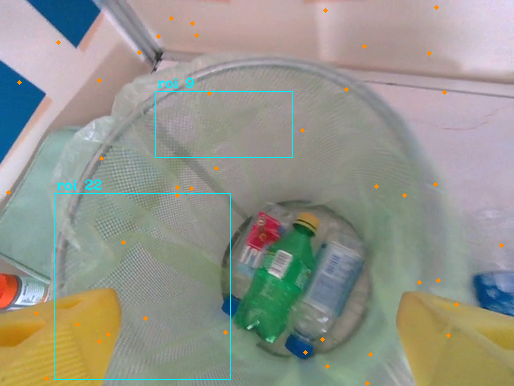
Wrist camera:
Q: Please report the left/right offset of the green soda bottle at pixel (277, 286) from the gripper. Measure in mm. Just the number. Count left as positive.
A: -23
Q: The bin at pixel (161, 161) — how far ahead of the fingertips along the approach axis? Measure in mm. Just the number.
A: 200
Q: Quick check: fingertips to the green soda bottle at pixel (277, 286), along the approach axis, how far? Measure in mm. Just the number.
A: 218
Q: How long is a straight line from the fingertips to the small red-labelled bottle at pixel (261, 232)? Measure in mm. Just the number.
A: 334
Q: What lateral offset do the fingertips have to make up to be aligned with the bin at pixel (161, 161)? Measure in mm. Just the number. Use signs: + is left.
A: 89
